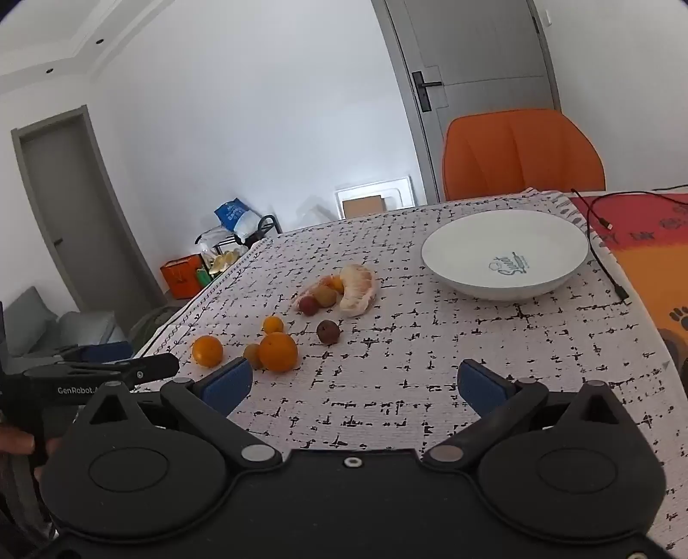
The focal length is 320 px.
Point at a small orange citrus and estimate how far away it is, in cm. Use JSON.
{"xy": [278, 352], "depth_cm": 30.4}
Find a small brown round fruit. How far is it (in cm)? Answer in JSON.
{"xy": [309, 305], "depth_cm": 39.4}
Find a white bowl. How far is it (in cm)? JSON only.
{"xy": [500, 255], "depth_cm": 38.2}
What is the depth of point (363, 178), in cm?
184.0
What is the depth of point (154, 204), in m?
2.28
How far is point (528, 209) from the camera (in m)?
0.47
